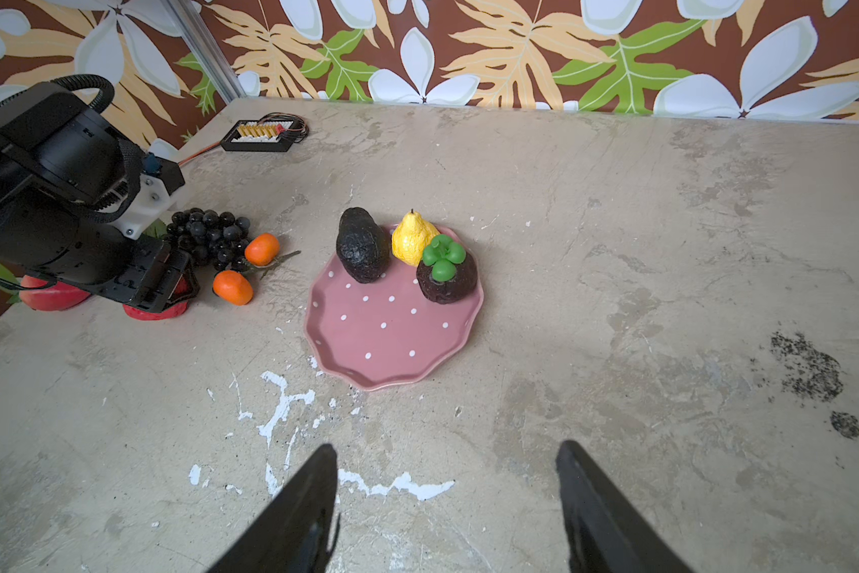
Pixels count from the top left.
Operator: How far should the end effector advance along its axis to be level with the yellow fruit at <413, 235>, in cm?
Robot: 28.0 centimetres
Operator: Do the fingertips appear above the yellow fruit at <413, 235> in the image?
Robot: no
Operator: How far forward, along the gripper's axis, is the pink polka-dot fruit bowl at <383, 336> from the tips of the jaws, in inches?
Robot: 9.0 inches
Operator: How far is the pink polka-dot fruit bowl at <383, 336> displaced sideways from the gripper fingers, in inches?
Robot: left: 2.4 inches
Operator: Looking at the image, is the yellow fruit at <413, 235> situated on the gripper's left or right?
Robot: left
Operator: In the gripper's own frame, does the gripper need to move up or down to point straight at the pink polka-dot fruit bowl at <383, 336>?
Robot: down
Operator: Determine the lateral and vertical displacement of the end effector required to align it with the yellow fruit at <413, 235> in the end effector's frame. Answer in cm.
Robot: left: 3.0 centimetres; down: 4.8 centimetres
